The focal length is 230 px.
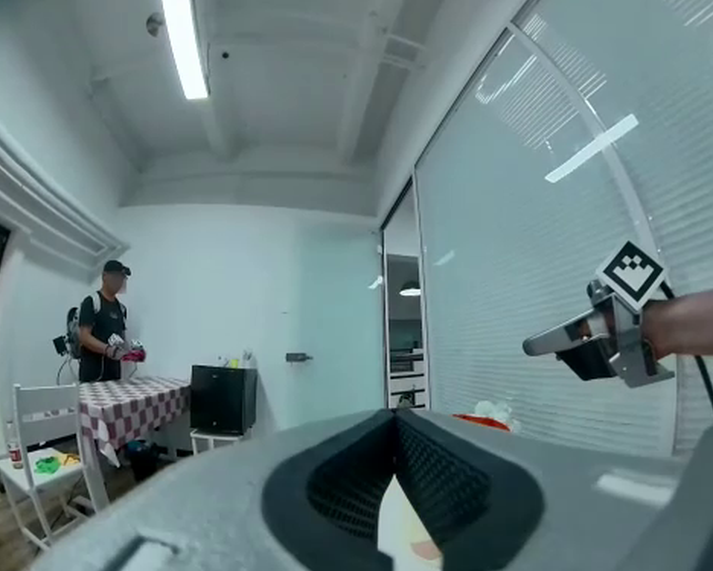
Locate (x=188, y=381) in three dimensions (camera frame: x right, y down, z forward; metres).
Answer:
(-1.497, 0.804, 1.735)

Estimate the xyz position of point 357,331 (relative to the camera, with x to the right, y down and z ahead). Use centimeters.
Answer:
(0.2, 43.5, 216.9)

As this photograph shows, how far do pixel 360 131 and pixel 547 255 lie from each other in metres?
2.617

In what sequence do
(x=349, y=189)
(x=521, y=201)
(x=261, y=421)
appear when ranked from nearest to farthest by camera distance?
(x=521, y=201) → (x=261, y=421) → (x=349, y=189)

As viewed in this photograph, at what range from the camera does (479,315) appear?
0.843 meters

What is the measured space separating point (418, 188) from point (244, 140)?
2.421m

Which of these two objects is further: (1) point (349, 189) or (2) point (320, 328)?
(1) point (349, 189)

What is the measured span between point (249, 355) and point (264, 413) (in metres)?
0.535

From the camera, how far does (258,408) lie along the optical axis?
6.091 feet

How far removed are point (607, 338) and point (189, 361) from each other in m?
2.566

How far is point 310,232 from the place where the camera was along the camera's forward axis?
2.376 m

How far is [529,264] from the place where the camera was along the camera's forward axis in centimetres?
61.1

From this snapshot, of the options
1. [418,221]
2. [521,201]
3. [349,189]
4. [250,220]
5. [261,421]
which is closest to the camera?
[521,201]

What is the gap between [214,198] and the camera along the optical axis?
92.80 inches

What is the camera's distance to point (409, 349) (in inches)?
84.49

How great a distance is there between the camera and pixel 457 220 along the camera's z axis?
1043 mm

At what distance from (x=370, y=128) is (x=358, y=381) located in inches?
113.76

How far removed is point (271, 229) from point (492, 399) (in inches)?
92.59

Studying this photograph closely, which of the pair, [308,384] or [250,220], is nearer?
[308,384]

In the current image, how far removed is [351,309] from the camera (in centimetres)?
221.6

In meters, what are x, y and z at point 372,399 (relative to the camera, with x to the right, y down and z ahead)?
(0.129, 1.075, 2.011)

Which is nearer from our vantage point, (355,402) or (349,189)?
(355,402)

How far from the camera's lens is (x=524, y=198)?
2.076ft
